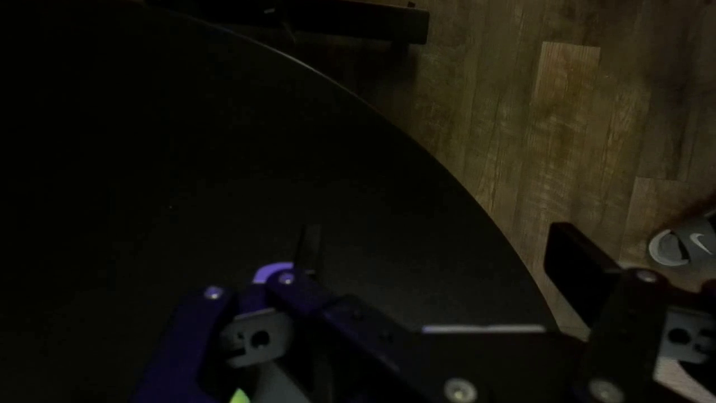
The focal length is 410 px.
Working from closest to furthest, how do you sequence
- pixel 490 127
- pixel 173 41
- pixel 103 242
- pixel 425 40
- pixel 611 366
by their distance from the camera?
pixel 611 366 → pixel 173 41 → pixel 103 242 → pixel 425 40 → pixel 490 127

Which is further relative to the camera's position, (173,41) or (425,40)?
(425,40)

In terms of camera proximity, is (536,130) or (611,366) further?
(536,130)

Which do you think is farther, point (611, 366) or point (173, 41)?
point (173, 41)

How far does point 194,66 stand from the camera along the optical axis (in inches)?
13.25

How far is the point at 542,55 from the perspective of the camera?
1048 millimetres

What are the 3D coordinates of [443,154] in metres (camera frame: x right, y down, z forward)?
(0.226, -0.124, 1.084)

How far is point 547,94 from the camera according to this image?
1063mm

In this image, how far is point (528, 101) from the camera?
1066 millimetres

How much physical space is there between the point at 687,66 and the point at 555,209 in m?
0.483

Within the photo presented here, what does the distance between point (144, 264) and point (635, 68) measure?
1.199m

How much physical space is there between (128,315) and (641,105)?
1221 millimetres

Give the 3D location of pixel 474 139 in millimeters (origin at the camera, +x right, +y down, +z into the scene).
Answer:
(306, -164, 1079)

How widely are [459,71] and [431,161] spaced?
0.789 m

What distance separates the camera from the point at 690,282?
1.126 metres

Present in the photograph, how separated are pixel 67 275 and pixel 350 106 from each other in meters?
0.288

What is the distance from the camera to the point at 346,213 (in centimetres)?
35.4

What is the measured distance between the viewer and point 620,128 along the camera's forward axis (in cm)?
107.6

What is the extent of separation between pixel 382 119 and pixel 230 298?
0.265 metres

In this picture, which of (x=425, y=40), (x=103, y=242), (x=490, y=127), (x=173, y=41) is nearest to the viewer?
(x=173, y=41)

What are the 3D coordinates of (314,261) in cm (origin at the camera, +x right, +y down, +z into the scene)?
(-1.4, 1.9, 12.8)

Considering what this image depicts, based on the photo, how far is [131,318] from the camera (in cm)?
36.8

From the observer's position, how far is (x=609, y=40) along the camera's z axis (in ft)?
3.415
